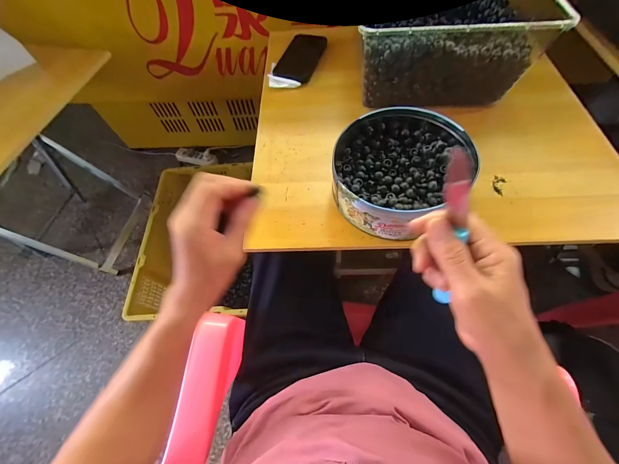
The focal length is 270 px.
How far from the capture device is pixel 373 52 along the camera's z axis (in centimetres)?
42.2

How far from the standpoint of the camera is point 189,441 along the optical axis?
33.4 centimetres

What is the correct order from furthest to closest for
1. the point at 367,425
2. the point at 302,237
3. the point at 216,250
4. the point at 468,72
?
the point at 468,72
the point at 302,237
the point at 367,425
the point at 216,250

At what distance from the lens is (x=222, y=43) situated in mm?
746

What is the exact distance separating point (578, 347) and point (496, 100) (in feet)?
1.554

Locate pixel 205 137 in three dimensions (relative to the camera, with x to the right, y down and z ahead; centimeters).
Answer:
(-44.5, -40.5, 114.5)

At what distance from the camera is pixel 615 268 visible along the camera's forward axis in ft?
2.267

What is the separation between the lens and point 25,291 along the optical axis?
3.079 feet

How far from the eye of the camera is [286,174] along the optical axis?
453mm

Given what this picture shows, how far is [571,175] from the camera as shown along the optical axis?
408 millimetres

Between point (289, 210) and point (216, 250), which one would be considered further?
point (289, 210)

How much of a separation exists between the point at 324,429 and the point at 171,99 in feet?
3.778

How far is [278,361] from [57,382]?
0.866 meters

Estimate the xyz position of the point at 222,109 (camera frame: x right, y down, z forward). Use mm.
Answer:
(-332, -469, 1022)

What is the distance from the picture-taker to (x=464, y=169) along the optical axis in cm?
36.9

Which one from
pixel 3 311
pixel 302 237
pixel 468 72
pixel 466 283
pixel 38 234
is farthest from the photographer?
pixel 38 234

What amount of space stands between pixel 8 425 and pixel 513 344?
4.100 ft

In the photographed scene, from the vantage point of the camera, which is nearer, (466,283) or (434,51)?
(466,283)

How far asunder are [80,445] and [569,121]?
0.768m

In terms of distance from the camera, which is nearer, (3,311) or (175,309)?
(175,309)

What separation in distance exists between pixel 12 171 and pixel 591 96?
204.7 centimetres

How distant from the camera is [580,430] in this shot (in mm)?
199

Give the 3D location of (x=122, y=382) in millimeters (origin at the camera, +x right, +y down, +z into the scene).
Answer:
(-184, 148, 264)
